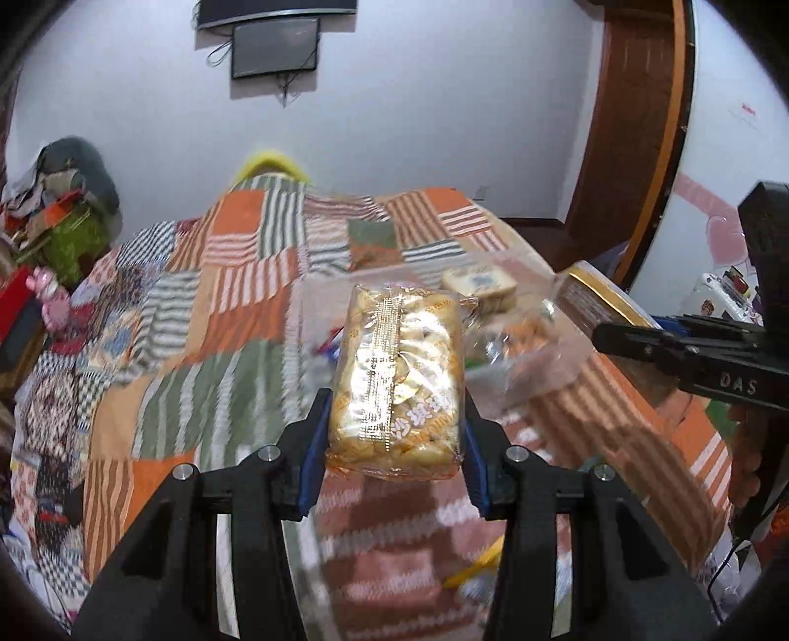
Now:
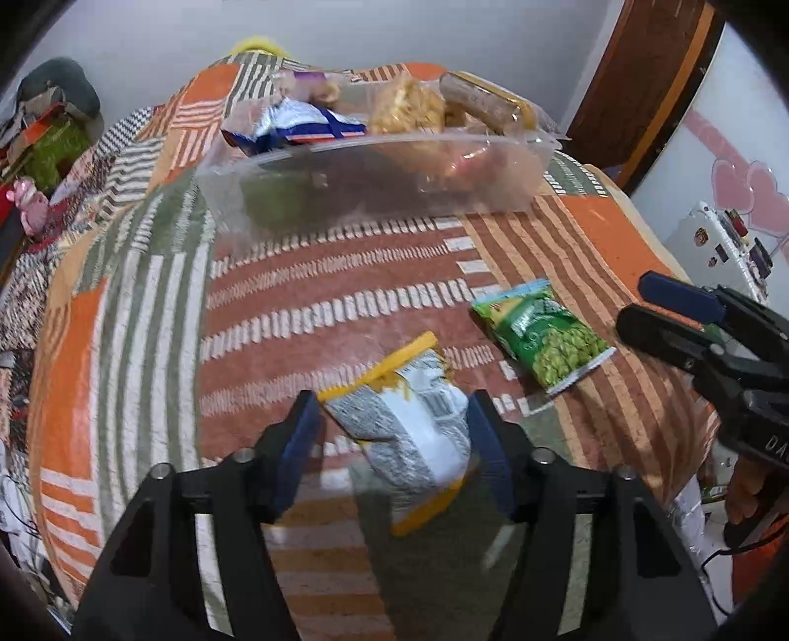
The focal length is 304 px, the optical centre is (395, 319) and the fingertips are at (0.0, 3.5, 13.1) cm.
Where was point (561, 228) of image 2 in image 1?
[600, 388]
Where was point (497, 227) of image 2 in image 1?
[554, 406]
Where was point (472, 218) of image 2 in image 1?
[535, 402]
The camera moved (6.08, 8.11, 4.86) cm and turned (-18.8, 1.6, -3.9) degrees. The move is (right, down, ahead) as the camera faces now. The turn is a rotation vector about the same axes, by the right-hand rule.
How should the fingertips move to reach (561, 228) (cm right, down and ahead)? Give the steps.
Same point in image 1: (600, 388)
Lens distortion: too large to triangulate
Estimated depth ~ 23.6 cm
Right of the camera ~ 14.9 cm
Down from the camera ~ -8.2 cm
From the fingertips = (right, down, depth) - fingertips = (14.9, -8.2, 23.6) - (0.0, 3.5, 13.1) = (14.9, -11.7, 10.5) cm
Between the fingers? no
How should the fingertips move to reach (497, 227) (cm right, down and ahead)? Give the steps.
Same point in image 1: (554, 406)
Lens distortion: too large to triangulate
Estimated depth ~ 22.7 cm
Right of the camera ~ 8.2 cm
Down from the camera ~ -7.4 cm
From the fingertips = (right, down, depth) - fingertips = (8.2, -7.4, 22.7) - (0.0, 3.5, 13.1) = (8.2, -10.9, 9.6) cm
Between the fingers? no
